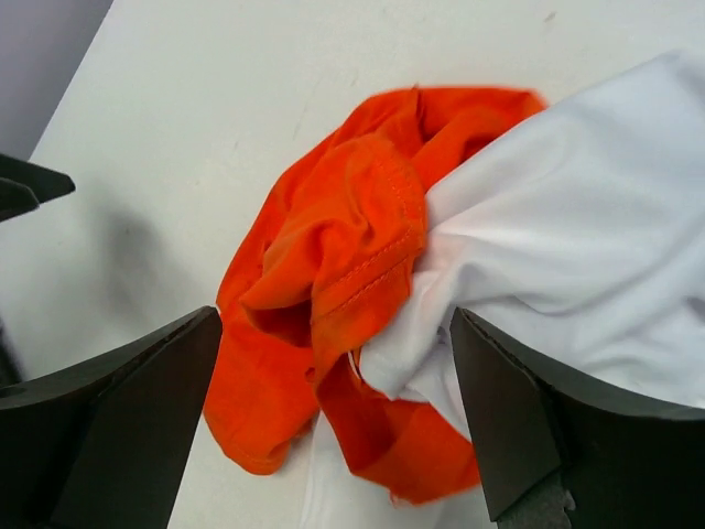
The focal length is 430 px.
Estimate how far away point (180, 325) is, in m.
0.122
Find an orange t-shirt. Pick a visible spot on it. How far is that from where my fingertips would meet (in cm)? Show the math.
Where the fingertips would meet: at (334, 319), depth ≈ 14.9 cm
Orange t-shirt: at (316, 280), depth ≈ 18.3 cm
Ahead = object depth - fingertip depth = 18.3 - 14.9 = 3.4 cm
Right of the fingertips ≈ -0.9 cm
Down from the fingertips ≈ -1.3 cm
Total distance = √(ahead² + right² + down²) = √(3.4² + (-0.9)² + (-1.3)²) = 3.7 cm
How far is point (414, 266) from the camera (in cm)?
19.0
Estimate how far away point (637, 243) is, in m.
0.175
